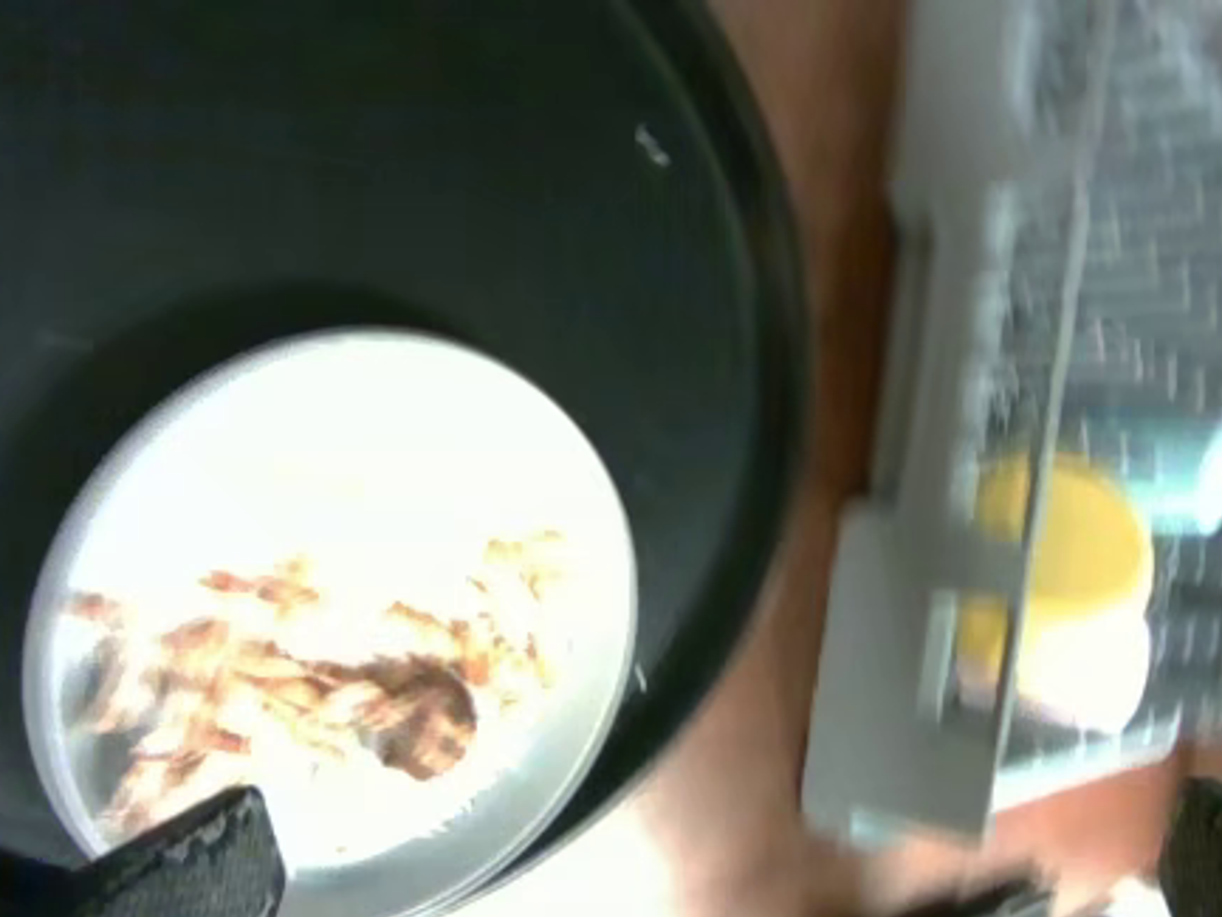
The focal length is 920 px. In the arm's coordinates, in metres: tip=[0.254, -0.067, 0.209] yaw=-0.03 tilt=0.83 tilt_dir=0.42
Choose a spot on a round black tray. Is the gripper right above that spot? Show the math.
Round black tray: at (150, 181)
Going straight down, the gripper lands at: (167, 552)
Gap right in the picture: about 0.003 m
Gap up in the picture: about 0.099 m
Picture right, in the arm's axes = (cos(yaw), sin(yaw)) = (cos(-0.03), sin(-0.03)) = (1.000, -0.030)
Picture up, in the arm's axes = (-sin(yaw), cos(yaw)) = (0.030, 1.000)
Move = gap right * picture right + gap up * picture up = 0.003 * (1.000, -0.030) + 0.099 * (0.030, 1.000) = (0.006, 0.099) m
New position = tip + move = (0.254, -0.067) + (0.006, 0.099) = (0.260, 0.032) m
Length of the move = sqrt(0.006^2 + 0.099^2) = 0.099 m
Lined up (within 0.02 m)? 0.099 >= 0.02, so no
